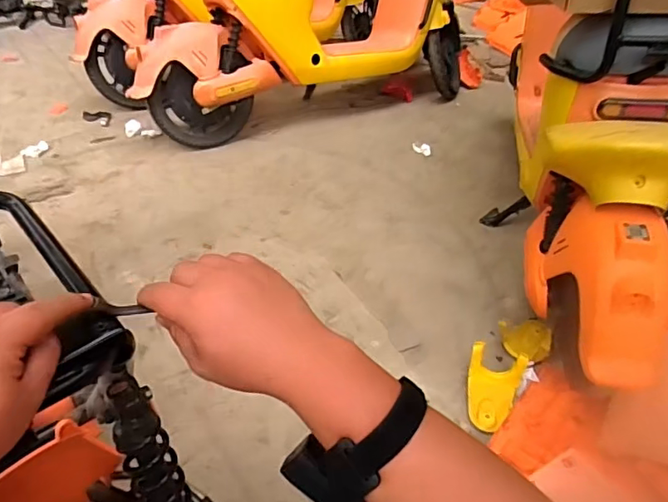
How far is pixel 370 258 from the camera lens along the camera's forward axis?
4.791 feet

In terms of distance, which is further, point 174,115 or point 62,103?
point 62,103

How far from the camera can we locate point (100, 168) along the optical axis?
1.916 metres

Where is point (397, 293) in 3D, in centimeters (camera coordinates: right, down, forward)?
(16.4, 11.1, 136.3)

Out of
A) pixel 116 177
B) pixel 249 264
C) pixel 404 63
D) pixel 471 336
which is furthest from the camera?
pixel 404 63

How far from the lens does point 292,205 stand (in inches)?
69.06

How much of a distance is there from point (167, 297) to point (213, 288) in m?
0.037

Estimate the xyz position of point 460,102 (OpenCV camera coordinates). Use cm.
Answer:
(63.6, -74.5, 264.5)

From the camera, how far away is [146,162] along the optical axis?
1.980 meters

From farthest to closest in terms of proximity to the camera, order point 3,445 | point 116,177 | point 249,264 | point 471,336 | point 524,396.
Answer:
point 116,177, point 471,336, point 524,396, point 249,264, point 3,445

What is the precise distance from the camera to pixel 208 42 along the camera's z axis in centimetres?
184.2

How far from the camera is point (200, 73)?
1.830m

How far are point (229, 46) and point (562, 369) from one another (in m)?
1.500

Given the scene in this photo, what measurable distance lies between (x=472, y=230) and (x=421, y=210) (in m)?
0.181

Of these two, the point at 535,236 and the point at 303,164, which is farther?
the point at 303,164

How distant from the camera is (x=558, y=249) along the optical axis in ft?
3.509

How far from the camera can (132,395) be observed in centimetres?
47.0

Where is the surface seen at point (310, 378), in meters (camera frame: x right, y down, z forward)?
(-0.016, 0.084, 0.348)

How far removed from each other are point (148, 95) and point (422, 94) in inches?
56.01

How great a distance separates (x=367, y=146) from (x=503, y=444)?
136.0 centimetres

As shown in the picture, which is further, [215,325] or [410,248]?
[410,248]

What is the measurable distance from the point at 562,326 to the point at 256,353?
102.6 cm

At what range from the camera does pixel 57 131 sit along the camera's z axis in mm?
2222
